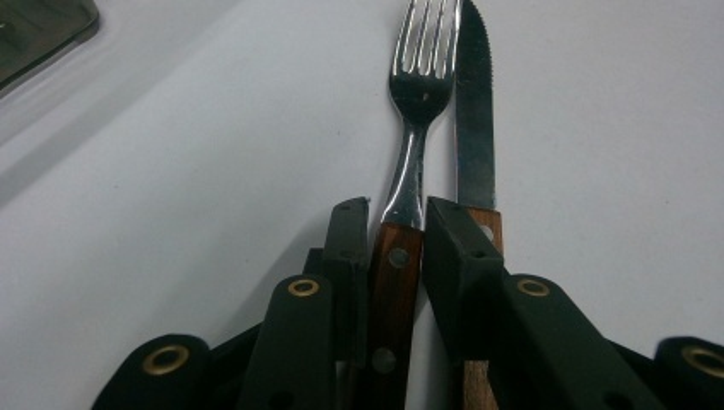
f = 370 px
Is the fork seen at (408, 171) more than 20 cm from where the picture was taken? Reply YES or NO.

NO

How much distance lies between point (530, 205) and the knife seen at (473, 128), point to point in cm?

3.3 cm

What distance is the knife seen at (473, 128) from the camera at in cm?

13.3 cm

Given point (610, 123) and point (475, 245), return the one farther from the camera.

point (610, 123)

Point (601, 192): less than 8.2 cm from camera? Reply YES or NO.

NO

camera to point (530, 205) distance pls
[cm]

12.4 cm

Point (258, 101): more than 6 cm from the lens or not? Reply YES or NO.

YES

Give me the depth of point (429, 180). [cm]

12.4 cm

